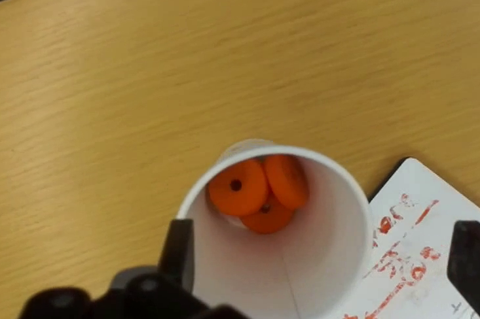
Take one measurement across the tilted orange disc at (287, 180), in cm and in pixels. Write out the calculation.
Actual size ≈ 2.4 cm
Opposite edges: (269, 187), (305, 175)
Size in pixels = sqrt((305 - 269)^2 + (187 - 175)^2) = 38 px
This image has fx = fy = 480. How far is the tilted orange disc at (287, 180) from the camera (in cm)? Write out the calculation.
Distance = focal length * actual size / size in pixels = 480 * 2.4 / 38 = 30.3 cm
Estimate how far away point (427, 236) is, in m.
0.320
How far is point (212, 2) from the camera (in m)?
0.290
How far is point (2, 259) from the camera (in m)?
0.328
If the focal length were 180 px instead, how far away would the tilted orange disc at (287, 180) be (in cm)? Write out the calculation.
Distance = focal length * actual size / size in pixels = 180 * 2.4 / 38 = 11.4 cm
